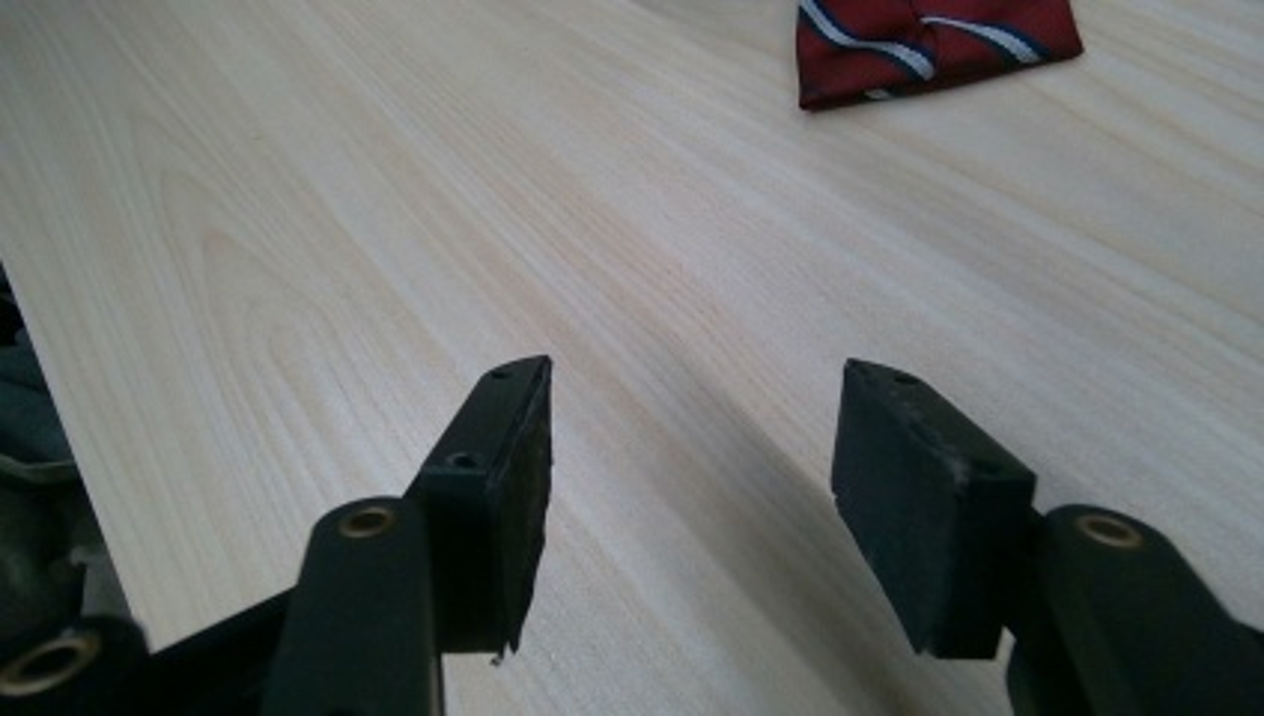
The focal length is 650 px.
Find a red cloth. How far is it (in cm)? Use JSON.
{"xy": [883, 49], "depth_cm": 15.7}
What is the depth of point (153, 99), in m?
0.24
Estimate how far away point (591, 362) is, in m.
0.16
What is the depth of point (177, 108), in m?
0.24
